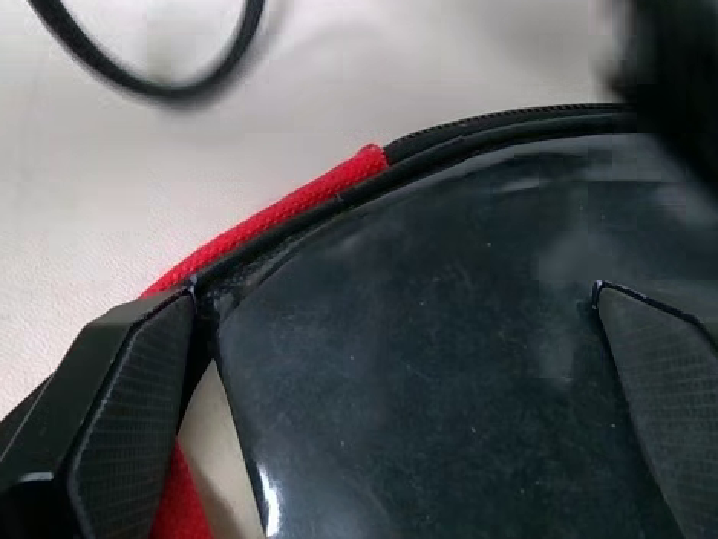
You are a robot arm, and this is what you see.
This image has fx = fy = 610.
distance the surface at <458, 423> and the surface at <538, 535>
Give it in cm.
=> 1.9 centimetres
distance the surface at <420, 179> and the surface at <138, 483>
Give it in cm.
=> 7.1 centimetres
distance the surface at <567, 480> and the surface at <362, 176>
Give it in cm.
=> 6.0 centimetres
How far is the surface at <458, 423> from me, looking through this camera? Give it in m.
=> 0.097 metres
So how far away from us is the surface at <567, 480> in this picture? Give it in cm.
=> 9.4 centimetres
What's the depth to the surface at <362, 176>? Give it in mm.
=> 111 millimetres
